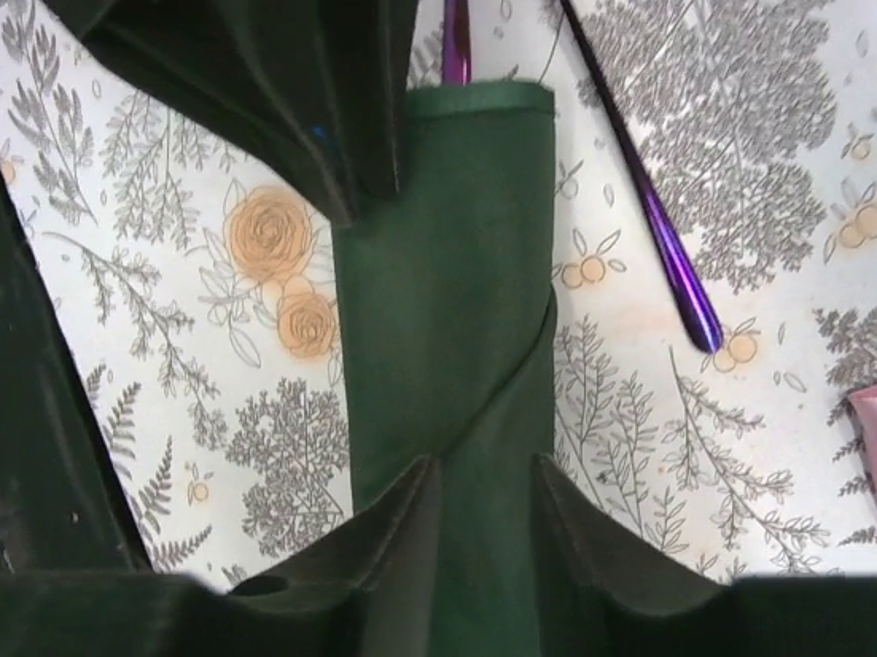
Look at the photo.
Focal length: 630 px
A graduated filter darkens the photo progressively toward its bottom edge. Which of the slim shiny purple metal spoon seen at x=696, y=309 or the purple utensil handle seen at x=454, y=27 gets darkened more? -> The slim shiny purple metal spoon
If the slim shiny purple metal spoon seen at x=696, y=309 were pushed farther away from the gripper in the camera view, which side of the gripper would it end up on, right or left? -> Right
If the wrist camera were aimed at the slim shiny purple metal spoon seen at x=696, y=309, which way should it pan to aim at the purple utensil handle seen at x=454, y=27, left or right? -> Left
